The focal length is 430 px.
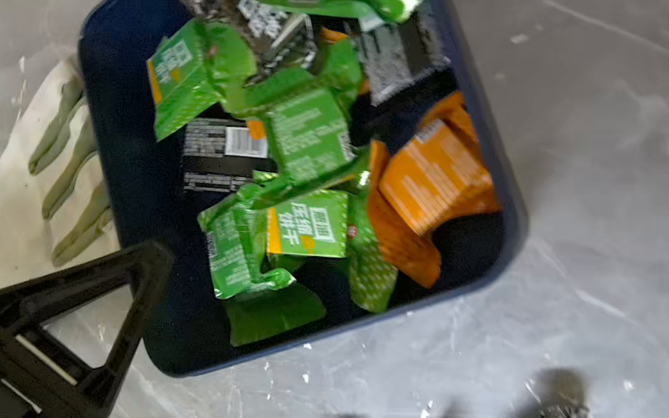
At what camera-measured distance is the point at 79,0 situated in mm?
333

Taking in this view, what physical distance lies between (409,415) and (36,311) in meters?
0.178

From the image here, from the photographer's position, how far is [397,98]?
0.205m

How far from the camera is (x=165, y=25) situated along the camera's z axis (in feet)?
0.829

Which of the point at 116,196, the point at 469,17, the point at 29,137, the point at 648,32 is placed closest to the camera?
the point at 648,32

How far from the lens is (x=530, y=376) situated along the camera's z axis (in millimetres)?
193

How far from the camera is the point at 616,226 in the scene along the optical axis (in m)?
0.179

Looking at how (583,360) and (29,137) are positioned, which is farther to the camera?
(29,137)

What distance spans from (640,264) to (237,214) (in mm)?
190

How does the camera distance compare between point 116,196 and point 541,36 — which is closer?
point 541,36

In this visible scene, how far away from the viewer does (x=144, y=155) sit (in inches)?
10.08

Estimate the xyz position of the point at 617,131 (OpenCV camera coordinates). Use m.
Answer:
(0.120, -0.030, 0.178)

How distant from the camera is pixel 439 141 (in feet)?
0.618

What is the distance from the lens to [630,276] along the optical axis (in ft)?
0.578

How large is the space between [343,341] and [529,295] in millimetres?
98

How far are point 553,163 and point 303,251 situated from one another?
123 millimetres

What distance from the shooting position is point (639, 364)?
17.5cm

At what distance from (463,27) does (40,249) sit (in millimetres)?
332

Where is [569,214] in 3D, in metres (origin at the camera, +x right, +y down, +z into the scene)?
(0.104, 0.002, 0.187)

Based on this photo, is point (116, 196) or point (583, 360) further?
point (116, 196)

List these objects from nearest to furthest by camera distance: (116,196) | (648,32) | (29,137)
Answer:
(648,32), (116,196), (29,137)

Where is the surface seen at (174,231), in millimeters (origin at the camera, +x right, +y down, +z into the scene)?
(-92, 12, 255)

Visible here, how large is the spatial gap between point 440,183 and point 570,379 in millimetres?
99
